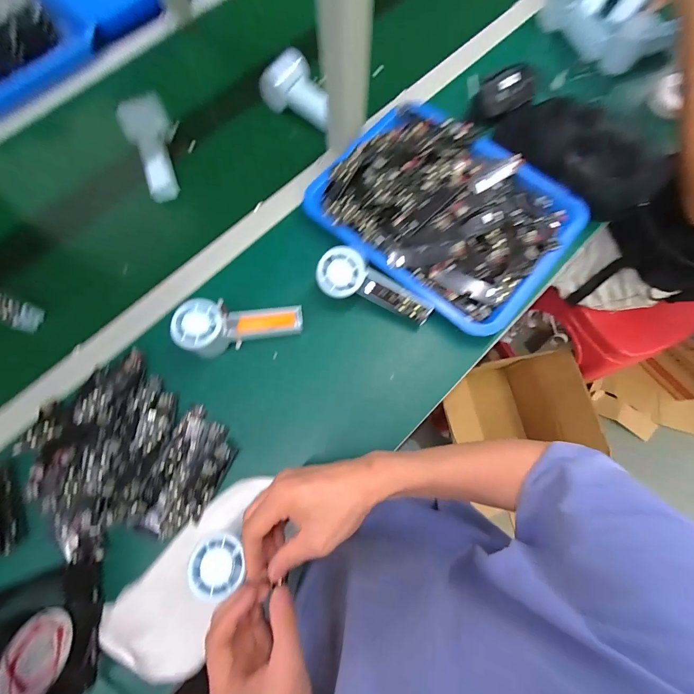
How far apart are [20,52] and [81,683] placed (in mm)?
927

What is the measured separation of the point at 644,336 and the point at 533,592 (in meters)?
0.804

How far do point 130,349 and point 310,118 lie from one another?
48.5cm

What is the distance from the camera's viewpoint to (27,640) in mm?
291

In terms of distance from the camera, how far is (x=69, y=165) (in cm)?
86.3

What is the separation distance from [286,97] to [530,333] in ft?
3.556

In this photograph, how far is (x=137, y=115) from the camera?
1.542ft

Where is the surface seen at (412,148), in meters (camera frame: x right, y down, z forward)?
(0.089, -0.271, 0.437)

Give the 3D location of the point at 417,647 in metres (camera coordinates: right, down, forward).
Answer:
(0.052, 0.223, 0.238)

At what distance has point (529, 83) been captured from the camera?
0.500 m

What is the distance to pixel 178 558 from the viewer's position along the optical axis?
1.203 ft

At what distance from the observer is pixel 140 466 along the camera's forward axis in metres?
0.367

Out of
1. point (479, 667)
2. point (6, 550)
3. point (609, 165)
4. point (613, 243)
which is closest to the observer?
point (479, 667)

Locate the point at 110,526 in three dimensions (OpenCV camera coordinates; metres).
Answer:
(-0.271, 0.206, 0.367)

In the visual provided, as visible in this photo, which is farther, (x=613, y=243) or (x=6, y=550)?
(x=613, y=243)

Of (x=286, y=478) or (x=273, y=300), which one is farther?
(x=273, y=300)

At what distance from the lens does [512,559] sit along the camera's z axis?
259 mm

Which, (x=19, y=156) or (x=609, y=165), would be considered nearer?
(x=609, y=165)

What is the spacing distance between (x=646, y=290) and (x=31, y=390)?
105.0cm

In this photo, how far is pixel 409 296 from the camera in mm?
409

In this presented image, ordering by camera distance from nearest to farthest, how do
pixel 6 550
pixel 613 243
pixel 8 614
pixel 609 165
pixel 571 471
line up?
1. pixel 571 471
2. pixel 8 614
3. pixel 6 550
4. pixel 609 165
5. pixel 613 243

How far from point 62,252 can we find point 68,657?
53.4cm

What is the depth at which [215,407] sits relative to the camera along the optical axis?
41.1 centimetres
